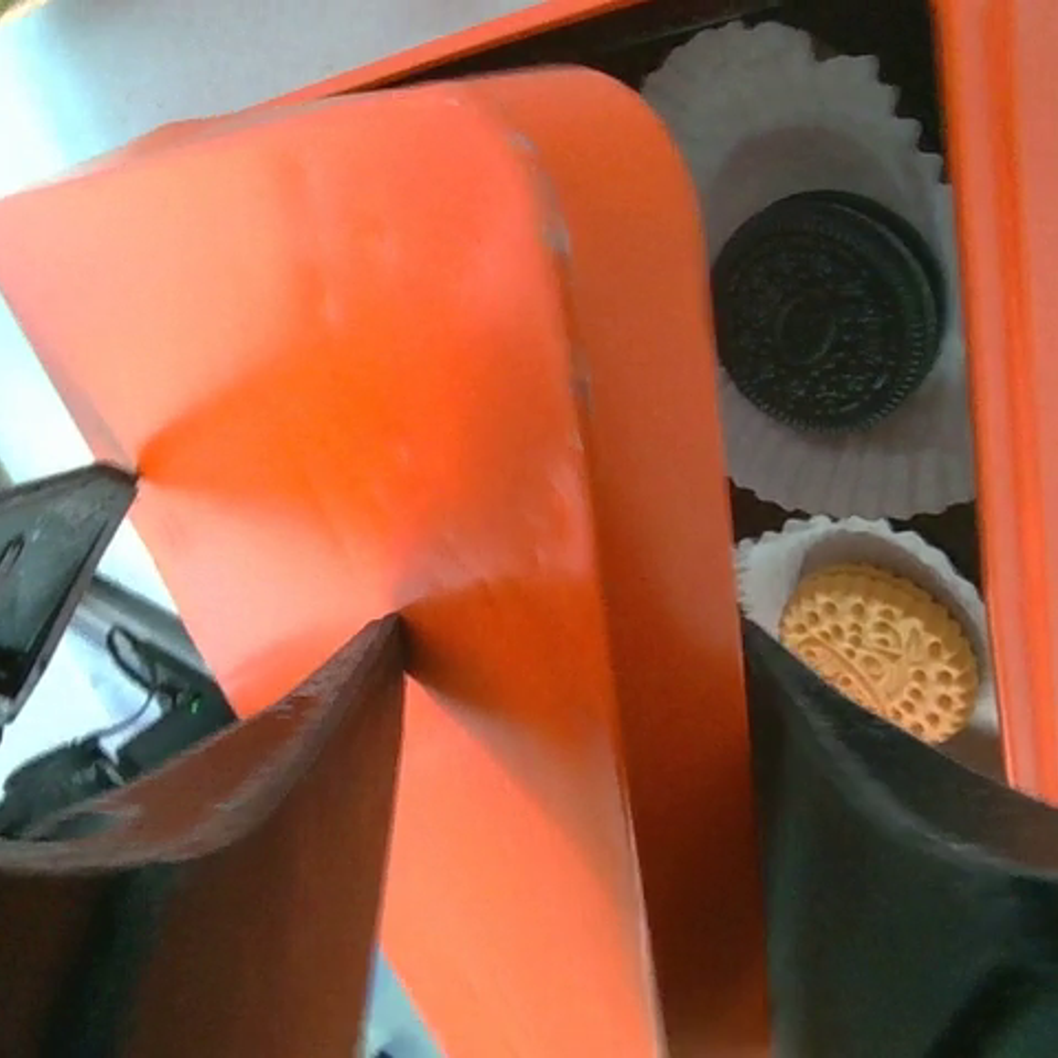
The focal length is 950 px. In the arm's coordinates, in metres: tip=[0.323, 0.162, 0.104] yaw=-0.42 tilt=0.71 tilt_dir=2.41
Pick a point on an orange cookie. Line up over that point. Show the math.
Orange cookie: pixel (869, 629)
Where the gripper would land: (566, 637)
Gap right in the image ≈ 0.022 m
Gap up in the image ≈ -0.051 m
Image right, in the arm's axes = (cos(yaw), sin(yaw)) = (cos(-0.42), sin(-0.42)) = (0.913, -0.408)
Image up, in the arm's axes = (-sin(yaw), cos(yaw)) = (0.408, 0.913)
Move = gap right × image right + gap up × image up = 0.022 × (0.913, -0.408) + (-0.051) × (0.408, 0.913) = (-0.001, -0.056) m
Goal = tip + move = (0.323, 0.162) + (-0.001, -0.056) = (0.322, 0.106) m
Length of the move = √((-0.001)² + (-0.056)²) = 0.056 m
Lined up before moving (within 0.02 m)? 0.056 ≥ 0.02, so no
